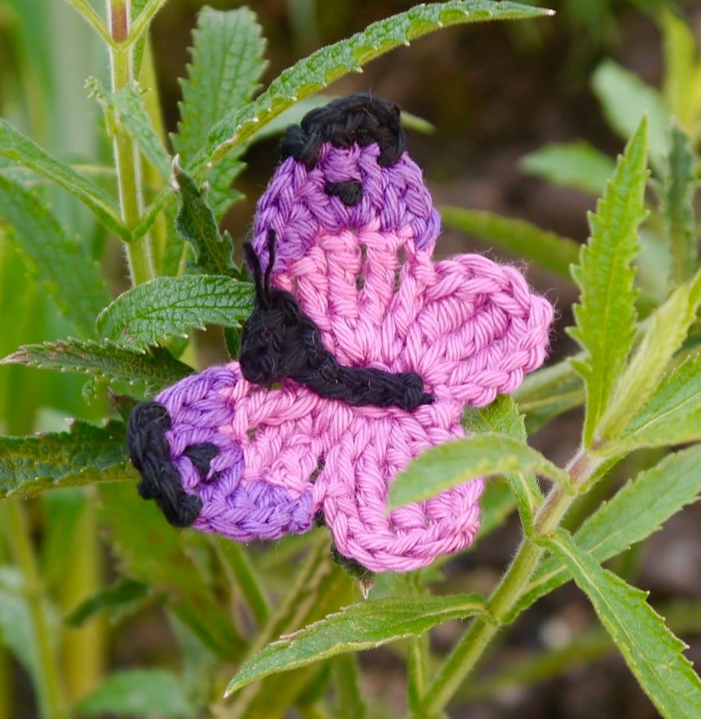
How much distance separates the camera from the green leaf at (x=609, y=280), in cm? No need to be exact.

24

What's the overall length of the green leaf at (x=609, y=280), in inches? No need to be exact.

2

